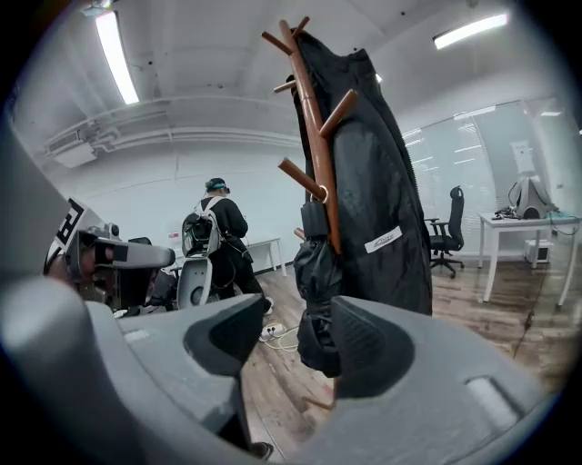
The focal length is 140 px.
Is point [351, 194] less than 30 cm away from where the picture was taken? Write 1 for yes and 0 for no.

1

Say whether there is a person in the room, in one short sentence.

Yes, there is a person in the room.

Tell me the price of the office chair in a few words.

Can't tell from the photo.

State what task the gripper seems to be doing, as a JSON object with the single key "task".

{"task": "handling an item at a coat stand, either hanging it up or taking it off"}

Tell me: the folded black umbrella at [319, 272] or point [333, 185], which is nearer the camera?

the folded black umbrella at [319, 272]

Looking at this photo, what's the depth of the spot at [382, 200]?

17.6 cm

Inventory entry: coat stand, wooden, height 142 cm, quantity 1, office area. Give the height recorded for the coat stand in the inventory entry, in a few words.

142 cm

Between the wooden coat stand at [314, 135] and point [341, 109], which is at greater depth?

the wooden coat stand at [314, 135]

